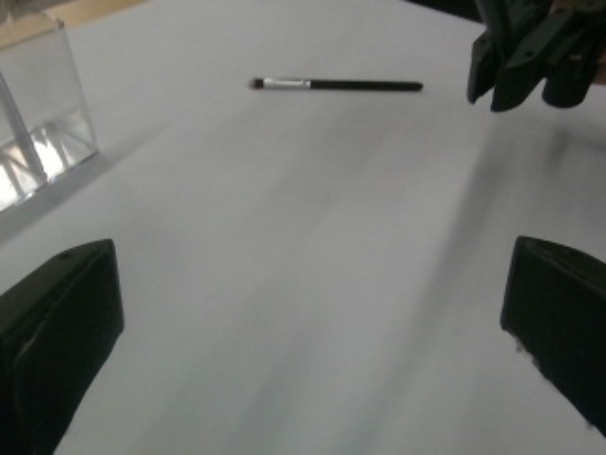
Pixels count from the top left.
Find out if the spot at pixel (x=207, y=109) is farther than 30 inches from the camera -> no
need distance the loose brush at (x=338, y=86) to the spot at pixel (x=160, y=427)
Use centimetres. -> 29.3 centimetres
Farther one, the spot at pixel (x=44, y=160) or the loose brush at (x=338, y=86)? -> the loose brush at (x=338, y=86)
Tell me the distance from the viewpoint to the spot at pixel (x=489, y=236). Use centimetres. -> 26.6 centimetres
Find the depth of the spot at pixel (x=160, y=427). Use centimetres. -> 16.6 centimetres
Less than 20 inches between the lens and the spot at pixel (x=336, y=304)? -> yes
